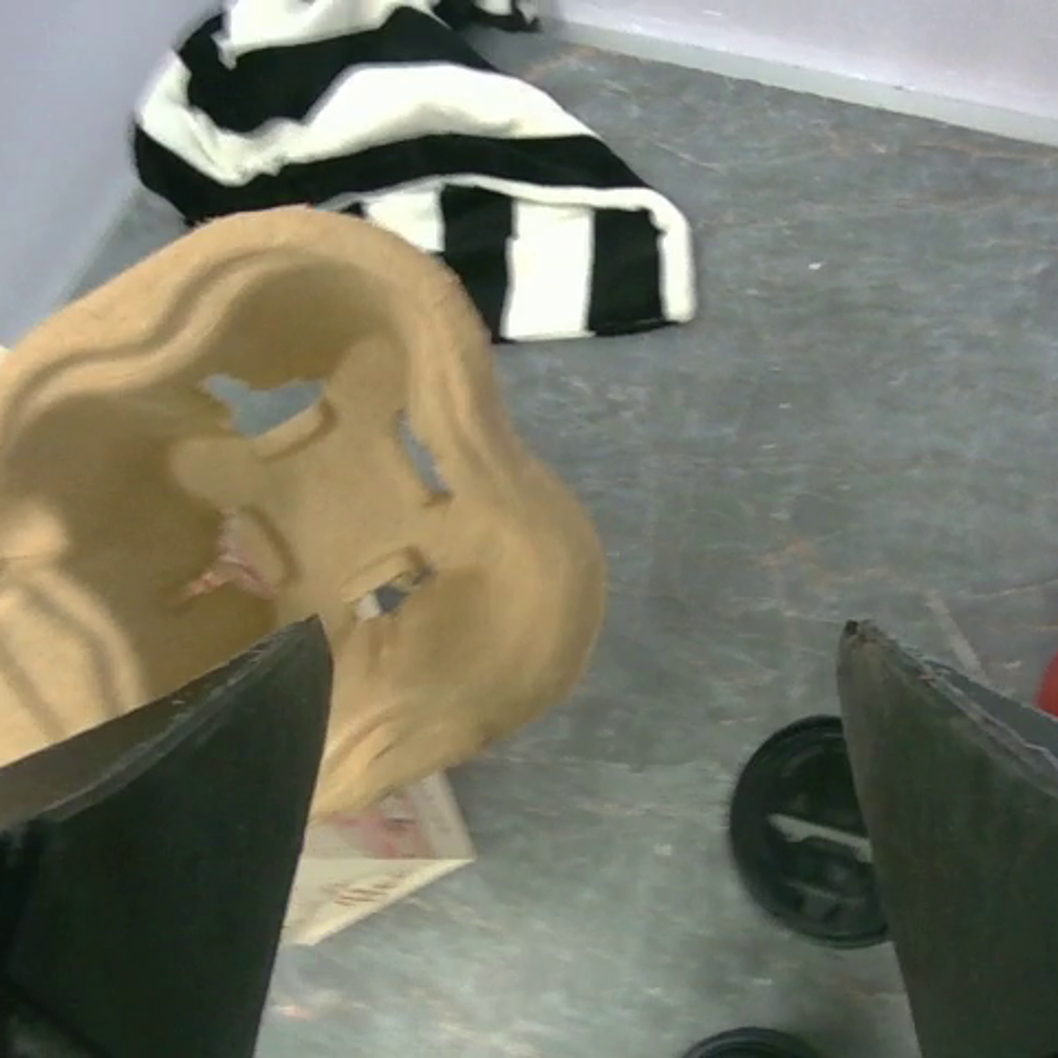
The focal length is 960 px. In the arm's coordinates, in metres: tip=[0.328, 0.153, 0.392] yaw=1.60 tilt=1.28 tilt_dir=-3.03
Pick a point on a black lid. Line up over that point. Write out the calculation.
Black lid: at (794, 821)
Where the gripper would land: (772, 808)
Gap right in the picture ≈ 0.009 m
Gap up in the picture ≈ -0.005 m
Picture right, in the arm's axes = (cos(yaw), sin(yaw)) = (cos(1.60), sin(1.60)) = (-0.029, 1.000)
Picture up, in the arm's axes = (-sin(yaw), cos(yaw)) = (-1.000, -0.029)
Move = gap right × picture right + gap up × picture up = 0.009 × (-0.029, 1.000) + (-0.005) × (-1.000, -0.029) = (0.005, 0.009) m
Goal = tip + move = (0.328, 0.153) + (0.005, 0.009) = (0.333, 0.162) m
Distance to move = √(0.005² + 0.009²) = 0.010 m
Lined up already (within 0.02 m)? 0.010 < 0.02, so yes
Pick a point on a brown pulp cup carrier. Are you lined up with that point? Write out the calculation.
Brown pulp cup carrier: at (42, 585)
Where the gripper would land: (772, 808)
Gap right in the picture ≈ -0.103 m
Gap up in the picture ≈ 0.016 m
Picture right, in the arm's axes = (cos(yaw), sin(yaw)) = (cos(1.60), sin(1.60)) = (-0.029, 1.000)
Picture up, in the arm's axes = (-sin(yaw), cos(yaw)) = (-1.000, -0.029)
Move = gap right × picture right + gap up × picture up = -0.103 × (-0.029, 1.000) + 0.016 × (-1.000, -0.029) = (-0.013, -0.103) m
Goal = tip + move = (0.328, 0.153) + (-0.013, -0.103) = (0.315, 0.050) m
Distance to move = √((-0.013)² + (-0.103)²) = 0.104 m
Lined up (within 0.02 m)? 0.104 ≥ 0.02, so no
